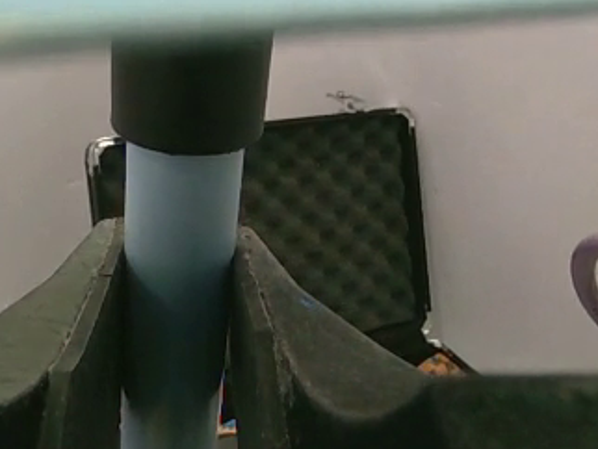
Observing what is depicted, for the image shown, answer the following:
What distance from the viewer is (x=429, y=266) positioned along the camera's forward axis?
716 millimetres

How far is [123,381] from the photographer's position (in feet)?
0.429

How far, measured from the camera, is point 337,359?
8.2 centimetres

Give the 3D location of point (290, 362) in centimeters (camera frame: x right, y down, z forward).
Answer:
(-0.1, 1.5, 8.0)

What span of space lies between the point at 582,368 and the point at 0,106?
1.800 ft

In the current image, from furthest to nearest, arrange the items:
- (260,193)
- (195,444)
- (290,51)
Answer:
(290,51)
(260,193)
(195,444)

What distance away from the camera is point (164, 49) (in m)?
0.098

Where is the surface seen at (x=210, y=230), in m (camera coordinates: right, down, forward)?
(-0.014, 0.001, 0.116)

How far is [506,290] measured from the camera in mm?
686

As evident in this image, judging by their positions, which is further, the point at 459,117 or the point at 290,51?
the point at 290,51

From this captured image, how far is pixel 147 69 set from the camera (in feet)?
0.329

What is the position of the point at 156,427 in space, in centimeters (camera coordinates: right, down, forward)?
(-2.6, 3.6, 13.2)

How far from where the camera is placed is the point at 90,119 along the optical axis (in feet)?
2.289

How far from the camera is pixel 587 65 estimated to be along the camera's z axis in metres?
0.583

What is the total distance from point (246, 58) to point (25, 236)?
618 mm

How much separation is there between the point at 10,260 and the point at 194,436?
1.903ft

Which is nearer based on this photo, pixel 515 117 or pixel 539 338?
pixel 515 117

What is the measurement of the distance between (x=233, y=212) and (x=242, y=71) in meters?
0.026

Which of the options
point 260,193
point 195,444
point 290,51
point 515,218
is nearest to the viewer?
point 195,444

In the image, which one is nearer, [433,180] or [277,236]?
[277,236]

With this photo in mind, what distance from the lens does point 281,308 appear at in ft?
0.323

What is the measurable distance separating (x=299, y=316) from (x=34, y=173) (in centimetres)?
61.0

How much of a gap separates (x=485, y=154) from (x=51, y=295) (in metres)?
0.590
